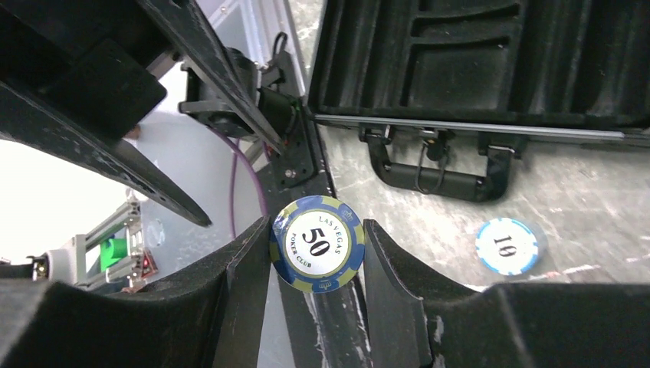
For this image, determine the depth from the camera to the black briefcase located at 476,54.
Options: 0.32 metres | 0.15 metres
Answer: 0.32 metres
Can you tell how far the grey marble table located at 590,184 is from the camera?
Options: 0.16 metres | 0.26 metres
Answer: 0.26 metres
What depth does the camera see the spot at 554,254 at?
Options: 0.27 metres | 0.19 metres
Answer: 0.27 metres
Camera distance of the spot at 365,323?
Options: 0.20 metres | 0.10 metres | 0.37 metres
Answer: 0.37 metres
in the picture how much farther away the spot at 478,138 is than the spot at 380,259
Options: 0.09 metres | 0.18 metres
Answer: 0.18 metres
